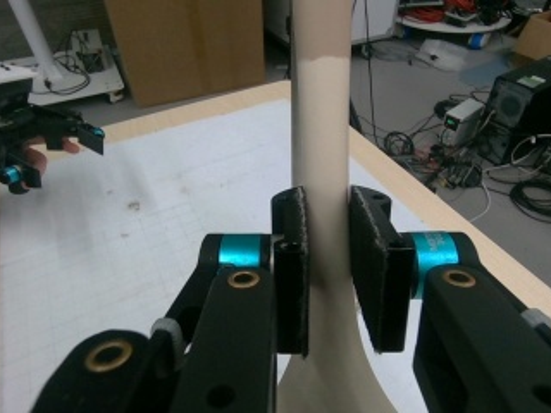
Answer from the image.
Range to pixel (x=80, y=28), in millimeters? About 2230 millimeters.
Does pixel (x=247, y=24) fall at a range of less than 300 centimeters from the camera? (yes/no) Yes.
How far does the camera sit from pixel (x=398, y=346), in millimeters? About 80 millimeters.
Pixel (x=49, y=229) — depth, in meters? About 0.508 meters.
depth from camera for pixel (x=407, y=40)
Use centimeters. About 266.4 centimeters.
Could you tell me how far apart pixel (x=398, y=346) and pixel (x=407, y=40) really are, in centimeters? About 301.0 centimeters.
